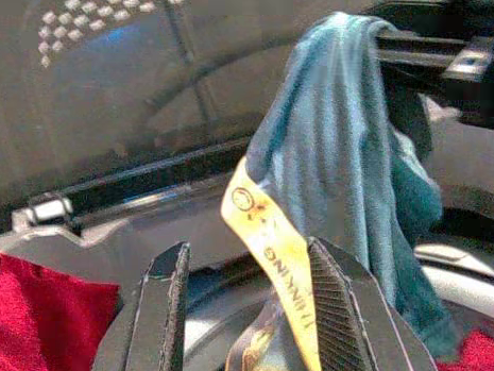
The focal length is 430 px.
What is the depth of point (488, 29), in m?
0.15
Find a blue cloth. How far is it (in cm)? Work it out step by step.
Position in the image: (326, 154)
Edge pixels: (286, 215), (426, 173)
Apparent size = √((426 - 286)² + (215 - 173)²) = 146 px
True size ≈ 6.9 cm
Depth = focal length × true size / apparent size = 430 × 6.9 / 146 = 20.3 cm
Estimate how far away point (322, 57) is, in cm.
20.1
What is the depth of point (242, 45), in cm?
37.6
